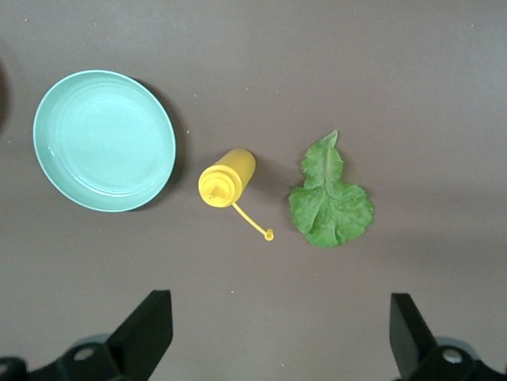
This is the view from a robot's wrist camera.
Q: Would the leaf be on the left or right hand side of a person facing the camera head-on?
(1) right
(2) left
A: 2
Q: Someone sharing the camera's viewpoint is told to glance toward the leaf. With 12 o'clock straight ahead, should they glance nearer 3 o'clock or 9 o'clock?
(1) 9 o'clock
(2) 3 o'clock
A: 2
